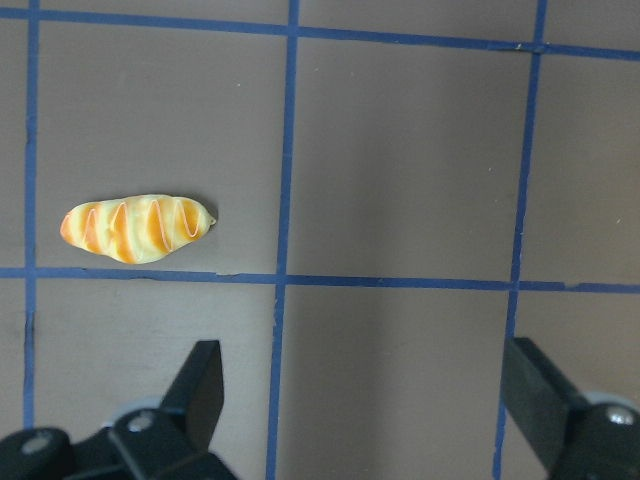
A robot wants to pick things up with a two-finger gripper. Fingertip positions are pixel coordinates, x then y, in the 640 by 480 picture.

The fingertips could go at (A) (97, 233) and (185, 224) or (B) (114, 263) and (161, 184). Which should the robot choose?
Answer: B

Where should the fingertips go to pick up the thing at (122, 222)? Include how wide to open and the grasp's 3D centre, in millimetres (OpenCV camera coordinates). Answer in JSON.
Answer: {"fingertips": [[135, 185], [147, 272]], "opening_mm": 83, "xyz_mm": [-177, -9, 444]}

